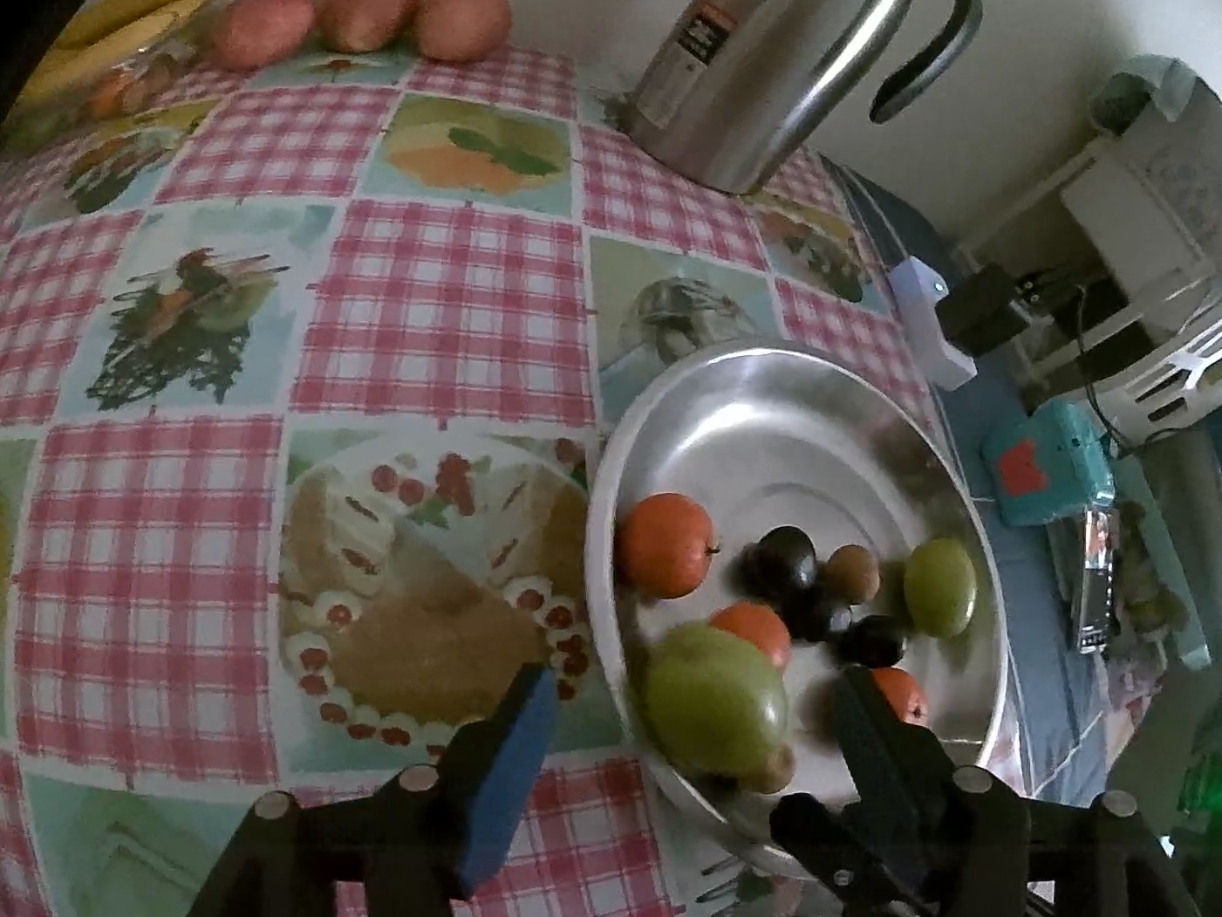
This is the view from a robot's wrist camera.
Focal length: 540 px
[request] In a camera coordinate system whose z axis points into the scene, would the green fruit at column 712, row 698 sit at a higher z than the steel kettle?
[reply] no
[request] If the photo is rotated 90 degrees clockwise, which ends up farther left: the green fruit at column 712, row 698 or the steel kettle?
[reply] the green fruit
